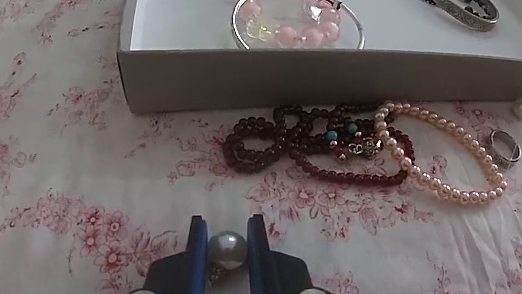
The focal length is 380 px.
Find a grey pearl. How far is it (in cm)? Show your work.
Pixel: (227, 249)
Edge pixels: (227, 231), (227, 271)
Size in pixels = 271 - 231 = 40 px
Real size ≈ 1.3 cm
Depth = focal length · real size / size in pixels = 380 · 1.3 / 40 = 12.3 cm
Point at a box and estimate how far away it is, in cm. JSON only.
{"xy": [179, 58], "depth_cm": 14.0}
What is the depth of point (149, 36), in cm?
19.8
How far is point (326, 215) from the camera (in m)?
0.14
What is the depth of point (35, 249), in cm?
12.2
